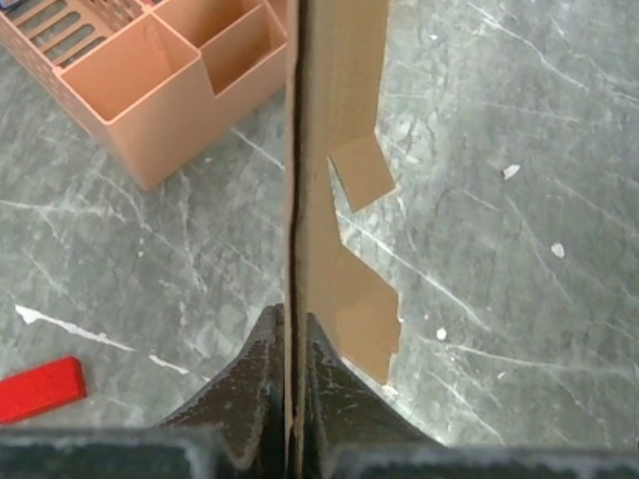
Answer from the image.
Question: How far away from the viewer does the spot at pixel (x=524, y=130) sit in cm? Return JSON.
Answer: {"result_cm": 48.2}

Question: Depth reading at the spot at pixel (x=404, y=117) in cm? Return JSON.
Answer: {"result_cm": 49.2}

Question: What's the z-distance of the spot at pixel (x=484, y=291) from the camera in cm? Return JSON.
Answer: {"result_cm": 42.4}

Question: Now find how far the spot at pixel (x=524, y=130) is from the spot at pixel (x=100, y=279). Answer in cm. Return JSON.
Answer: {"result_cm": 34.6}

Question: Quick one: depth of the spot at pixel (x=100, y=144) in cm? Return JSON.
Answer: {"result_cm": 49.5}

Question: Less than 30 cm from the camera: is that where the spot at pixel (x=575, y=236) is? Return JSON.
Answer: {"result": false}

Question: i need the depth for the spot at pixel (x=100, y=279)
Answer in cm. Return JSON.
Answer: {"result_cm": 44.2}

